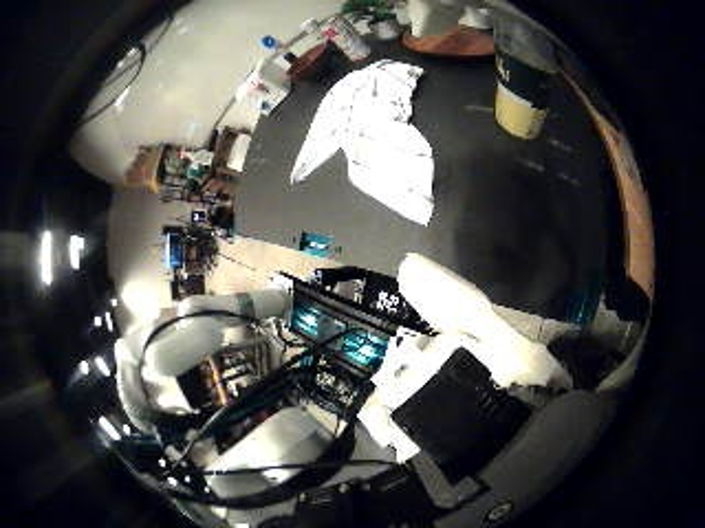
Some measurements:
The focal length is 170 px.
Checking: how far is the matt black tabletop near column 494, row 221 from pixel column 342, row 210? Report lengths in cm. 26.1 centimeters
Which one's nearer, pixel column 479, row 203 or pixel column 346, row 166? pixel column 479, row 203
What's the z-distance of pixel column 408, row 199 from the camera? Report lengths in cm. 23.3 centimeters
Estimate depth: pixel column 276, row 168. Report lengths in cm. 46.8 centimeters
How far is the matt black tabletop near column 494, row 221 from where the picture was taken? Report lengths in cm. 18.1 centimeters
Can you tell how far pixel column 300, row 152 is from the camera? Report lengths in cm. 37.6 centimeters
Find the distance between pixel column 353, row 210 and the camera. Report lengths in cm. 30.8 centimeters
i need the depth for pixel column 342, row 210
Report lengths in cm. 32.2 centimeters
